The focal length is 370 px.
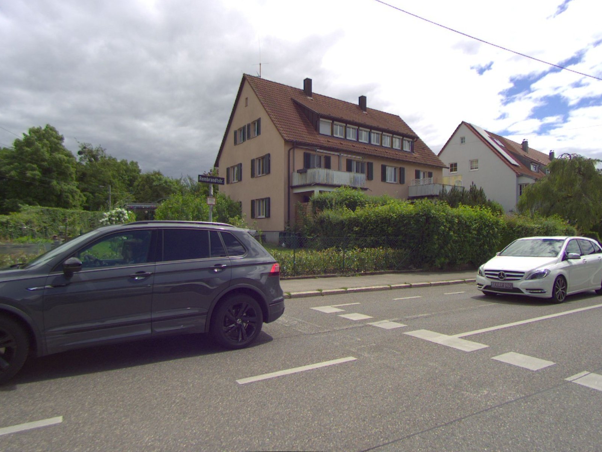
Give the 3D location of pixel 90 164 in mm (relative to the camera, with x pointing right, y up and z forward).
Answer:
(-43803, 12267, 75540)

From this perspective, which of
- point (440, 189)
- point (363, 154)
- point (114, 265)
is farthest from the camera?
point (363, 154)

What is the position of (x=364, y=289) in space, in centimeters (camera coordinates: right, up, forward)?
(176, -170, 1037)

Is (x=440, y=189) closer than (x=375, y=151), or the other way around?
(x=440, y=189)

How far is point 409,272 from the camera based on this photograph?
13.7m

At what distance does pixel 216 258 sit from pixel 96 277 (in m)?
1.39

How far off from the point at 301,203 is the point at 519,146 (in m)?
42.0

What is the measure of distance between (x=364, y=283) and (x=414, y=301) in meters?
2.51

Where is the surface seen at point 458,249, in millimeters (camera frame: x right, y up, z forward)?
(6785, -988, 16251)

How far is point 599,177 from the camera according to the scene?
25070 mm

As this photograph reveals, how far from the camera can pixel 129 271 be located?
4212 mm

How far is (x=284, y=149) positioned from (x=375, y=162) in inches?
337

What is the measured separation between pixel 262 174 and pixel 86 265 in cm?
2217

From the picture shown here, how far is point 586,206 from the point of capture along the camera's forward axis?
2450cm

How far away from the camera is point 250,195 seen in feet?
89.0

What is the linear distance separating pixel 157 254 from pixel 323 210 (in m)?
14.7

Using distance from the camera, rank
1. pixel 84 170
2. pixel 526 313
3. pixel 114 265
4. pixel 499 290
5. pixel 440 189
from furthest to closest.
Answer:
pixel 84 170 → pixel 440 189 → pixel 499 290 → pixel 526 313 → pixel 114 265

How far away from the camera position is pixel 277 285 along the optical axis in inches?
202

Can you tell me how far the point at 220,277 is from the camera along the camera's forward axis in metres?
4.79

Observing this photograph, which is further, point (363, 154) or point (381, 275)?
point (363, 154)

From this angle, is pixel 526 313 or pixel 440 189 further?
pixel 440 189

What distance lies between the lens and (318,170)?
22323 mm

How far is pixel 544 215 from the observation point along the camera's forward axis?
82.9 ft
